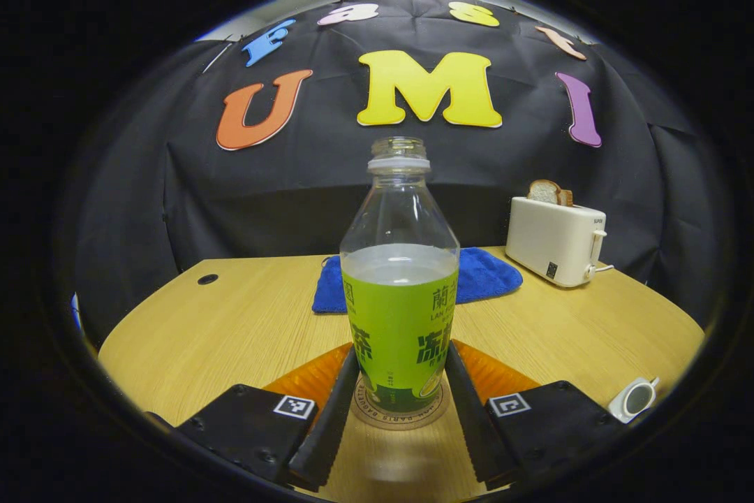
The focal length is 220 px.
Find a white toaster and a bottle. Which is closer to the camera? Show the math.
White toaster: at (556, 232), depth: about 30.8 cm
Bottle: at (401, 250), depth: about 8.7 cm
Depths: 8.7 < 30.8
Closer: bottle
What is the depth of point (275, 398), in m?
0.06
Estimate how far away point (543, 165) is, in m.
0.43
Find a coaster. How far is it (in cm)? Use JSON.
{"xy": [397, 421], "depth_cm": 12.3}
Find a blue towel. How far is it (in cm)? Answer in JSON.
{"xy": [491, 278], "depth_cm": 33.6}
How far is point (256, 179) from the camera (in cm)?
41.5
